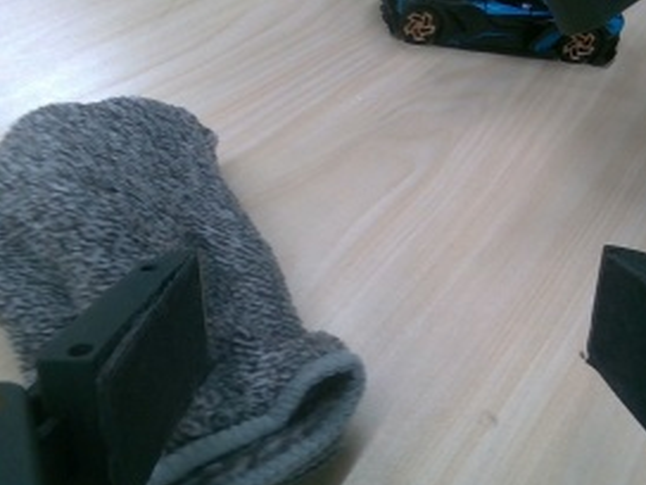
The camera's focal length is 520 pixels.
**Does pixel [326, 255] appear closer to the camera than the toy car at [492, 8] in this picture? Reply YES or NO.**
YES

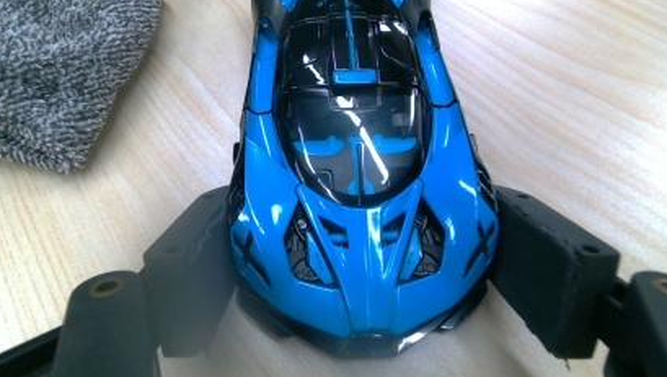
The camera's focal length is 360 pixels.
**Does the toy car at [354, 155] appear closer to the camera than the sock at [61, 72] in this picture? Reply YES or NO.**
YES

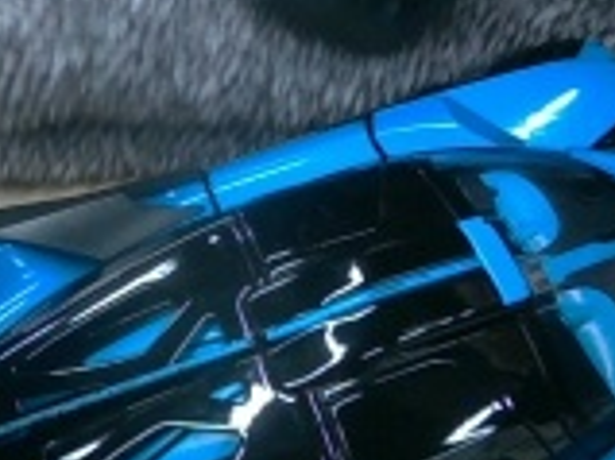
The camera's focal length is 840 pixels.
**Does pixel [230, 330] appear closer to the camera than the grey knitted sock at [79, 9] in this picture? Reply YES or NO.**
YES

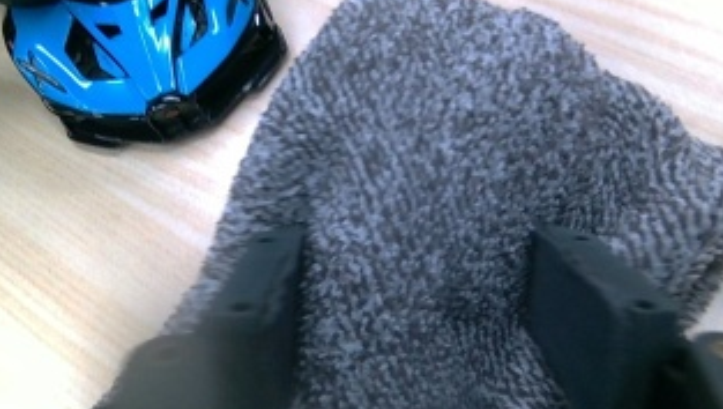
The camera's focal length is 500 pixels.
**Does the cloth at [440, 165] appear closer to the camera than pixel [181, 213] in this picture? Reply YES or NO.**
YES

